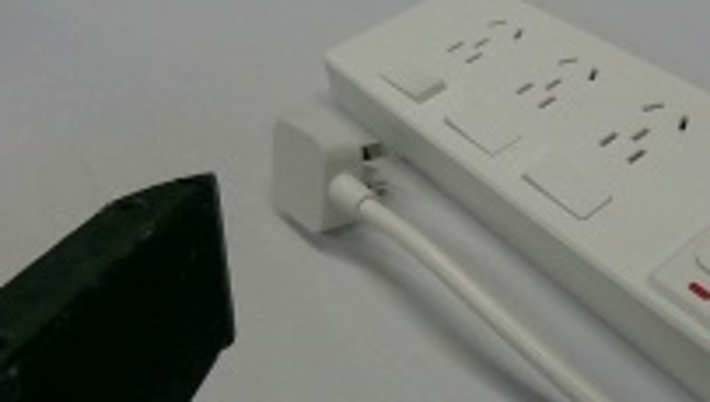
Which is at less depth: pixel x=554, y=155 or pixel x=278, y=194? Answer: In this photo, of pixel x=554, y=155 and pixel x=278, y=194, the one closer to the camera is pixel x=554, y=155.
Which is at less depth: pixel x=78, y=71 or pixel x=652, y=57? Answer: In this photo, of pixel x=78, y=71 and pixel x=652, y=57, the one closer to the camera is pixel x=652, y=57.
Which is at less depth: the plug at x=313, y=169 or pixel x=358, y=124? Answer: In this photo, of the plug at x=313, y=169 and pixel x=358, y=124, the one closer to the camera is the plug at x=313, y=169.
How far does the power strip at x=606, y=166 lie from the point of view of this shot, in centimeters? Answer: The image puts the power strip at x=606, y=166 at a depth of 24.0 cm.
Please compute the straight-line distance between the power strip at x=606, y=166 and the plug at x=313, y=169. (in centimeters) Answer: The distance of the power strip at x=606, y=166 from the plug at x=313, y=169 is about 10.0 cm.
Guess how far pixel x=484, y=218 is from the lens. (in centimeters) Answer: Pixel x=484, y=218 lies at roughly 26.6 cm from the camera.
